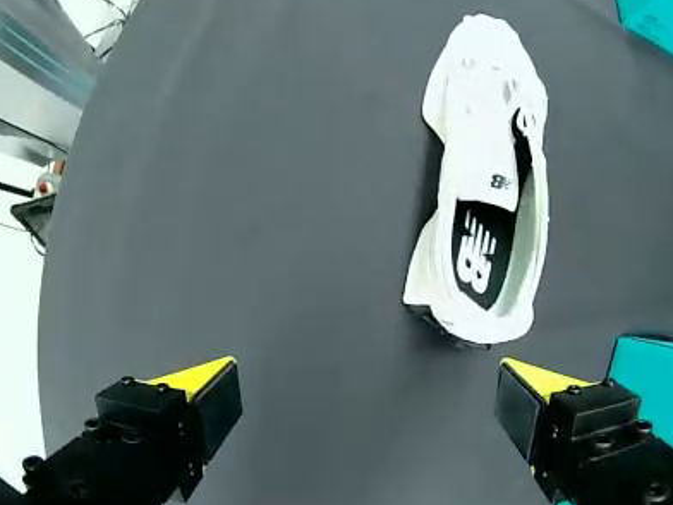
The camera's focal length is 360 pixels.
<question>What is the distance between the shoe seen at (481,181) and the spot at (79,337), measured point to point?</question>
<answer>Looks like 44.2 cm.</answer>
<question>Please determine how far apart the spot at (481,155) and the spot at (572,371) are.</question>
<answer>Just about 23.3 cm.</answer>
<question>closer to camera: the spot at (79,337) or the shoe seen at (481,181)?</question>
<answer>The shoe seen at (481,181) is closer to the camera.</answer>
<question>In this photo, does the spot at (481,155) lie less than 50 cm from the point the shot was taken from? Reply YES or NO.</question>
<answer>YES</answer>
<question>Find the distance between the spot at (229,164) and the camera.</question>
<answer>Estimated at 32.8 cm.</answer>
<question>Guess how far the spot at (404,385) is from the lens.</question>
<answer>It's 30.0 cm away.</answer>
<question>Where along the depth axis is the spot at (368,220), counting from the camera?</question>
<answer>The spot at (368,220) sits about 31.1 cm away.</answer>
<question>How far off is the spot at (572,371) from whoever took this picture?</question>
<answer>Approximately 28.3 cm.</answer>
